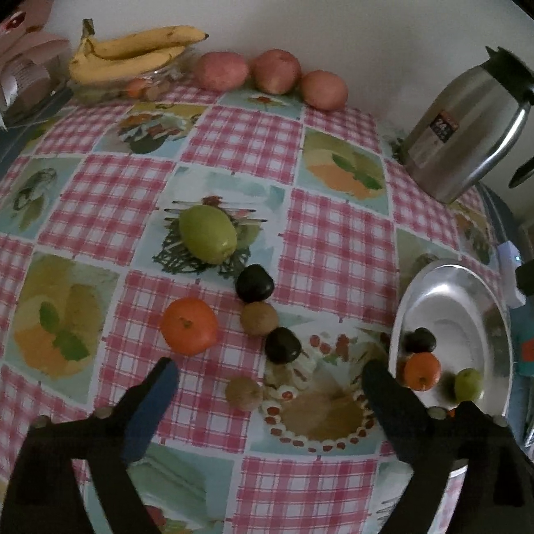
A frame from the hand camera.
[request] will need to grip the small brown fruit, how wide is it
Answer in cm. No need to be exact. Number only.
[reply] 3
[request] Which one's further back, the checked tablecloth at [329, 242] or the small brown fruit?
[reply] checked tablecloth
